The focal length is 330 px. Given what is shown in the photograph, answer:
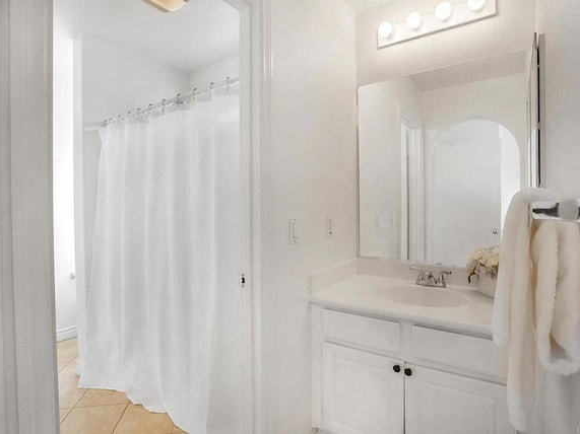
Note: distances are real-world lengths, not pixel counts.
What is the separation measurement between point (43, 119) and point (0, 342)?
50 cm

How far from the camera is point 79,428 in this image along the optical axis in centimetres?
192

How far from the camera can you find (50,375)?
77 cm

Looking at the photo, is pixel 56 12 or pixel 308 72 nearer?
pixel 308 72

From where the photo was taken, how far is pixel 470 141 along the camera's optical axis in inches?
71.4

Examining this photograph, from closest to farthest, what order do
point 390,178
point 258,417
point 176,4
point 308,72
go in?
point 176,4 → point 258,417 → point 308,72 → point 390,178

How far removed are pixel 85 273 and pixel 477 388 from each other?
104 inches

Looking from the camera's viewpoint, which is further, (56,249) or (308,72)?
(56,249)

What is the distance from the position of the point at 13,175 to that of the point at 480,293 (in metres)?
1.91

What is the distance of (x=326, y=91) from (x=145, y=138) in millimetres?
1259

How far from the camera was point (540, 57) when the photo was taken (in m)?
1.25

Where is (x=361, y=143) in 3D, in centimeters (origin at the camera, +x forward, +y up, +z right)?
(214, 48, 46)

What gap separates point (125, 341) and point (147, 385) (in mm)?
347

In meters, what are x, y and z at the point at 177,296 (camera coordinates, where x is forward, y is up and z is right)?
(2.00, -0.49, -0.69)

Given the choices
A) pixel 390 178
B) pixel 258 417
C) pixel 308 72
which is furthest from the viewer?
pixel 390 178

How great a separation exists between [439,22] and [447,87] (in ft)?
1.25

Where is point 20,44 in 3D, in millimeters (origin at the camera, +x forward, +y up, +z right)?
(725, 383, -596)

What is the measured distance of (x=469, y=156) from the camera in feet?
5.98

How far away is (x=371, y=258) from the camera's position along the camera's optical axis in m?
2.11

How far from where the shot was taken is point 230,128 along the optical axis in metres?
1.85

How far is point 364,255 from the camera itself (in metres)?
2.13

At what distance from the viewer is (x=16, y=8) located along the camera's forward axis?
718 mm

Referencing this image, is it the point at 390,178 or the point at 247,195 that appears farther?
the point at 390,178
